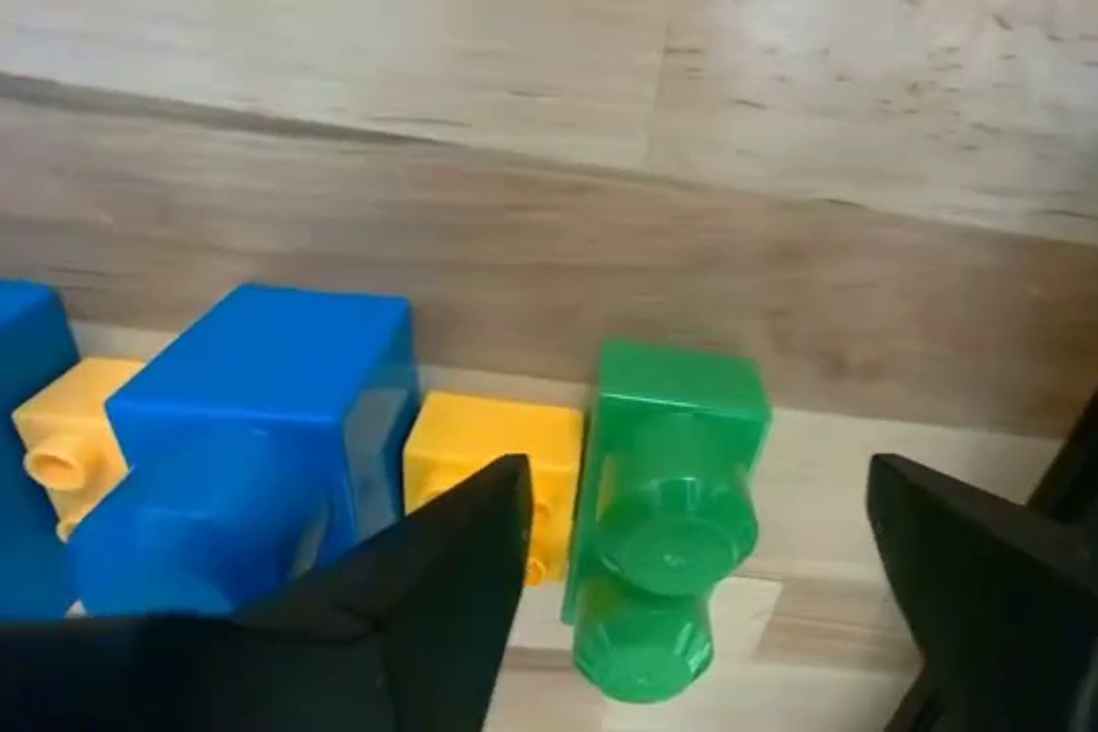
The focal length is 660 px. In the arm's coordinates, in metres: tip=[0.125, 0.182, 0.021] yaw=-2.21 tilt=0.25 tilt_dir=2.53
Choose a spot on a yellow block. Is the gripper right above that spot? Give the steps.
Yellow block: at (76, 466)
Where the gripper would land: (711, 479)
Gap right in the image: about -0.108 m
Gap up in the image: about 0.001 m
Image right, in the arm's axes = (cos(yaw), sin(yaw)) = (cos(-2.21), sin(-2.21)) = (-0.597, -0.803)
Image up, in the arm's axes = (-sin(yaw), cos(yaw)) = (0.803, -0.597)
Move = gap right * image right + gap up * image up = -0.108 * (-0.597, -0.803) + 0.001 * (0.803, -0.597) = (0.065, 0.086) m
New position = tip + move = (0.125, 0.182) + (0.065, 0.086) = (0.190, 0.268) m
Length of the move = sqrt(0.065^2 + 0.086^2) = 0.108 m
Lined up (within 0.02 m)? 0.108 >= 0.02, so no
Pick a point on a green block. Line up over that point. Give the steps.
Green block: at (663, 537)
Where the gripper would land: (711, 479)
Gap right in the image: about -0.008 m
Gap up in the image: about -0.007 m
Image right, in the arm's axes = (cos(yaw), sin(yaw)) = (cos(-2.21), sin(-2.21)) = (-0.597, -0.803)
Image up, in the arm's axes = (-sin(yaw), cos(yaw)) = (0.803, -0.597)
Move = gap right * image right + gap up * image up = -0.008 * (-0.597, -0.803) + (-0.007) * (0.803, -0.597) = (-0.001, 0.011) m
New position = tip + move = (0.125, 0.182) + (-0.001, 0.011) = (0.124, 0.193) m
Length of the move = sqrt((-0.001)^2 + 0.011^2) = 0.011 m
Lined up to begin with (within 0.02 m)? 0.011 < 0.02, so yes
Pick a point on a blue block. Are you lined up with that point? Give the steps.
Blue block: at (31, 354)
Where the gripper would land: (711, 479)
Gap right in the image: about -0.120 m
Gap up in the image: about 0.014 m
Image right, in the arm's axes = (cos(yaw), sin(yaw)) = (cos(-2.21), sin(-2.21)) = (-0.597, -0.803)
Image up, in the arm's axes = (-sin(yaw), cos(yaw)) = (0.803, -0.597)
Move = gap right * image right + gap up * image up = -0.120 * (-0.597, -0.803) + 0.014 * (0.803, -0.597) = (0.083, 0.088) m
New position = tip + move = (0.125, 0.182) + (0.083, 0.088) = (0.208, 0.270) m
Length of the move = sqrt(0.083^2 + 0.088^2) = 0.121 m
Lined up (within 0.02 m)? 0.121 >= 0.02, so no
